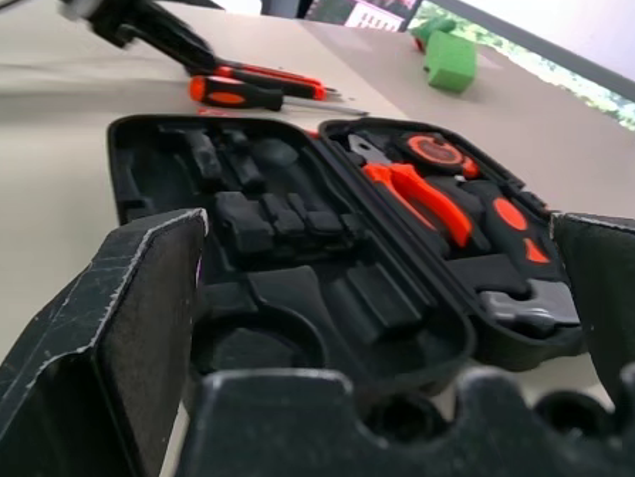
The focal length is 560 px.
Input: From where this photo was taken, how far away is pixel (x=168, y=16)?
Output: 436 mm
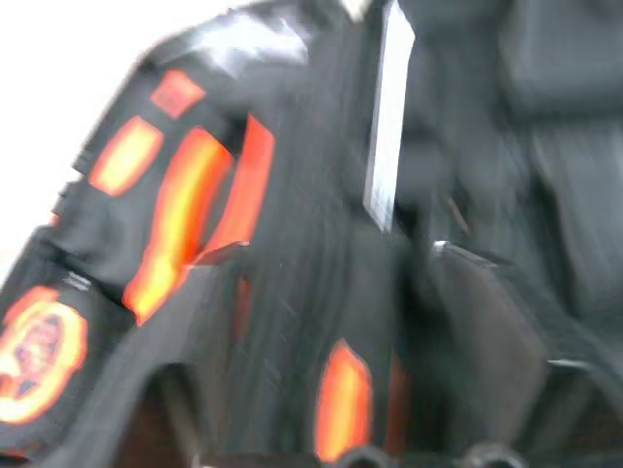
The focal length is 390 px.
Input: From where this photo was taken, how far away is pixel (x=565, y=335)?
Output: 63 mm
